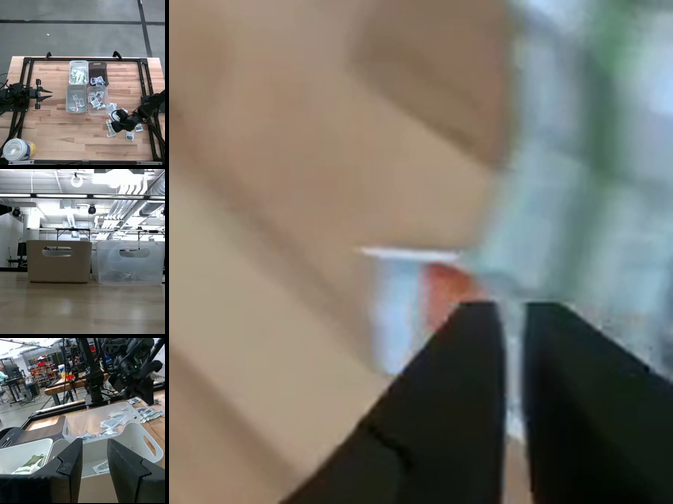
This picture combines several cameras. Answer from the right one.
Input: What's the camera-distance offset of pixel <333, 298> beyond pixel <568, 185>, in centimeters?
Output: 4.2
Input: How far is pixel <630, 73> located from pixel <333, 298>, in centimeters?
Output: 7.7
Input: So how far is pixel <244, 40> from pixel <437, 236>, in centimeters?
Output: 5.3
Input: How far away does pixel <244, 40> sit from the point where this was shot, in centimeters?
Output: 17.5
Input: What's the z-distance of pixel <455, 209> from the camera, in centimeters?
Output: 15.6
